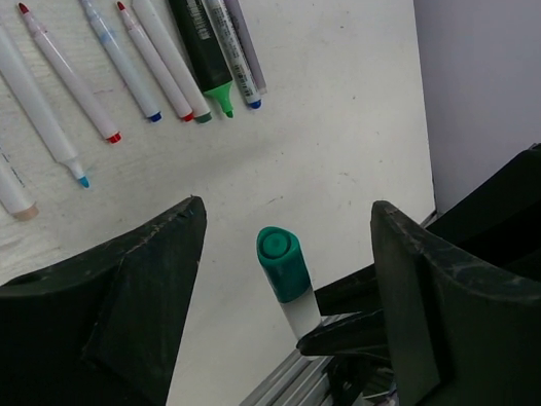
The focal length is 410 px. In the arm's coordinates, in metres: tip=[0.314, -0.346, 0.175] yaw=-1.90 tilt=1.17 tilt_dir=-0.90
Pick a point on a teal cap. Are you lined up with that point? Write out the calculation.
Teal cap: pixel (278, 246)
Where the gripper would land if it went straight down: (91, 190)
Gap right in the image ≈ -0.020 m (measured parallel to the ground, though from here the point appears right of the landing spot)
Gap up in the image ≈ -0.009 m
Image right, in the arm's axes = (cos(yaw), sin(yaw)) = (cos(-1.90), sin(-1.90)) = (-0.323, -0.946)
Image up, in the arm's axes = (-sin(yaw), cos(yaw)) = (0.946, -0.323)
Move = gap right * image right + gap up * image up = -0.020 * (-0.323, -0.946) + (-0.009) * (0.946, -0.323) = (-0.002, 0.022) m
Goal = tip + move = (0.314, -0.346) + (-0.002, 0.022) = (0.312, -0.324) m
Distance to move = sqrt((-0.002)^2 + 0.022^2) = 0.022 m
Lined up (within 0.02 m)? 0.022 >= 0.02, so no
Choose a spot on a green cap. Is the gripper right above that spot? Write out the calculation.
Green cap: pixel (220, 93)
Where the gripper would land if it went straight down: (91, 190)
Gap right in the image ≈ 0.088 m
Gap up in the image ≈ 0.070 m
Image right, in the arm's axes = (cos(yaw), sin(yaw)) = (cos(-1.90), sin(-1.90)) = (-0.323, -0.946)
Image up, in the arm's axes = (-sin(yaw), cos(yaw)) = (0.946, -0.323)
Move = gap right * image right + gap up * image up = 0.088 * (-0.323, -0.946) + 0.070 * (0.946, -0.323) = (0.038, -0.106) m
Goal = tip + move = (0.314, -0.346) + (0.038, -0.106) = (0.352, -0.452) m
Distance to move = sqrt(0.038^2 + (-0.106)^2) = 0.113 m
Lined up (within 0.02 m)? 0.113 >= 0.02, so no
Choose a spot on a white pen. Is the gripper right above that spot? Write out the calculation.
White pen: pixel (142, 95)
Where the gripper would land if it went straight down: (91, 190)
Gap right in the image ≈ 0.029 m
Gap up in the image ≈ 0.062 m
Image right, in the arm's axes = (cos(yaw), sin(yaw)) = (cos(-1.90), sin(-1.90)) = (-0.323, -0.946)
Image up, in the arm's axes = (-sin(yaw), cos(yaw)) = (0.946, -0.323)
Move = gap right * image right + gap up * image up = 0.029 * (-0.323, -0.946) + 0.062 * (0.946, -0.323) = (0.049, -0.047) m
Goal = tip + move = (0.314, -0.346) + (0.049, -0.047) = (0.363, -0.393) m
Distance to move = sqrt(0.049^2 + (-0.047)^2) = 0.068 m
Lined up (within 0.02 m)? 0.068 >= 0.02, so no
